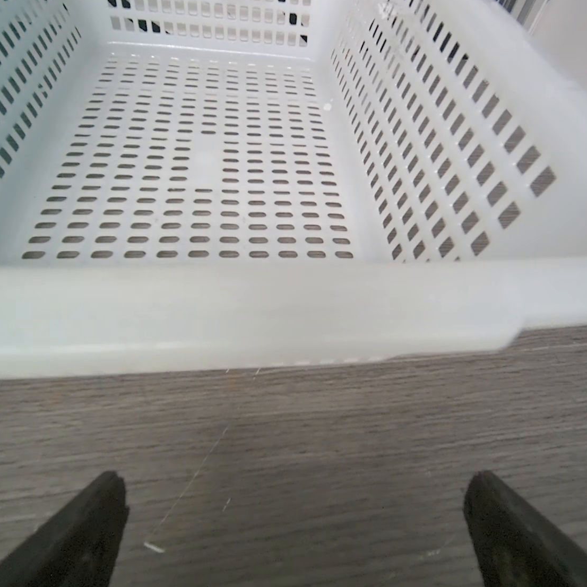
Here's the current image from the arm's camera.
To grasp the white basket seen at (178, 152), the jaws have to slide left.
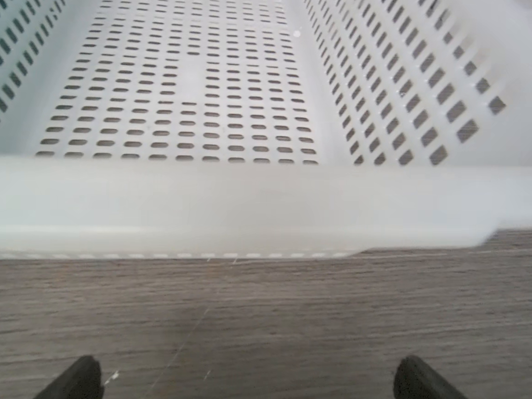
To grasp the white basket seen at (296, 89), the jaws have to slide right.
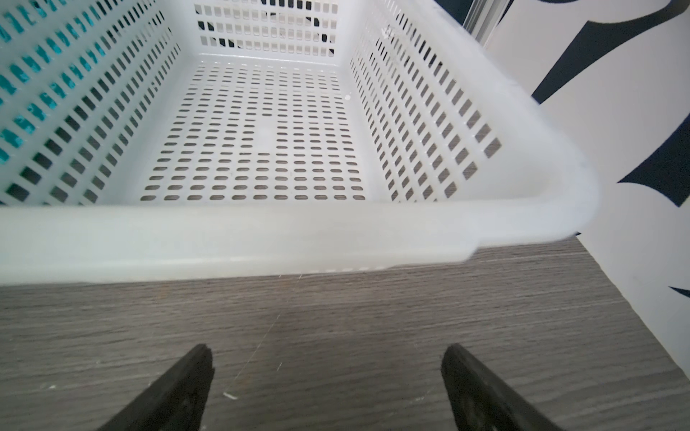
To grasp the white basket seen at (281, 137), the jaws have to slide left.
